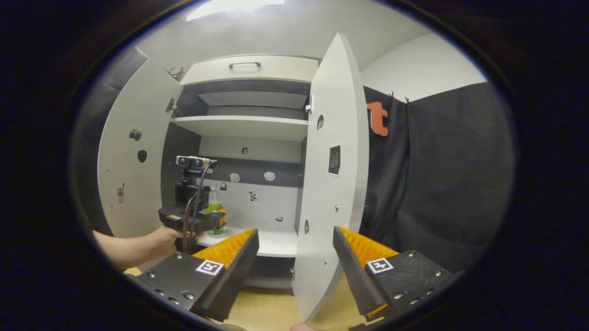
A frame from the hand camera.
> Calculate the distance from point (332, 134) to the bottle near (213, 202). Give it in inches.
17.4 in
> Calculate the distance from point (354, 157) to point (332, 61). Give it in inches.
9.1 in
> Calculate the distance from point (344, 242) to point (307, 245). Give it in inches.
8.1 in
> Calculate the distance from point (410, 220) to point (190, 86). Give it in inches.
56.5 in
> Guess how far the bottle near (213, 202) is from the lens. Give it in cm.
43.4 cm
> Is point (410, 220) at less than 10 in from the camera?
no
